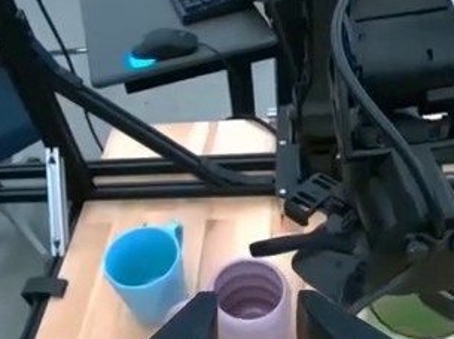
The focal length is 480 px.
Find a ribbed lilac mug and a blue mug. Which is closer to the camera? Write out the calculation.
Ribbed lilac mug: pixel (252, 287), depth ≈ 52.2 cm
Blue mug: pixel (146, 252), depth ≈ 58.4 cm
Depths: 52.2 < 58.4
Closer to the camera: ribbed lilac mug
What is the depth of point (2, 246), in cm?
186.2
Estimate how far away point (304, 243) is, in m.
0.373
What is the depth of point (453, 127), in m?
0.289
